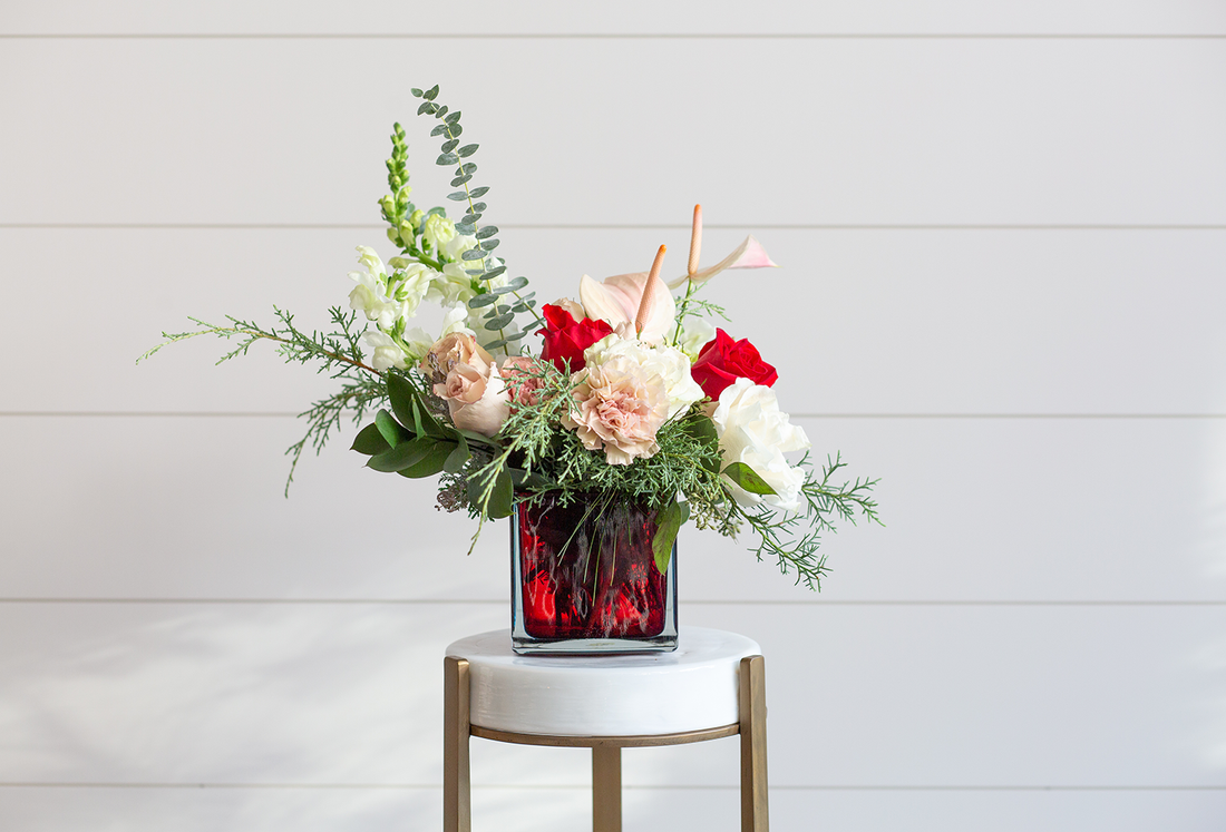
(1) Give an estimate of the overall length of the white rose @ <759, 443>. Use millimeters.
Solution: 101 millimeters
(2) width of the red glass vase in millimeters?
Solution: 140 millimeters
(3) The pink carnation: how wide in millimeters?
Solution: 74 millimeters
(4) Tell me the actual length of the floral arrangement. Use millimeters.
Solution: 520 millimeters
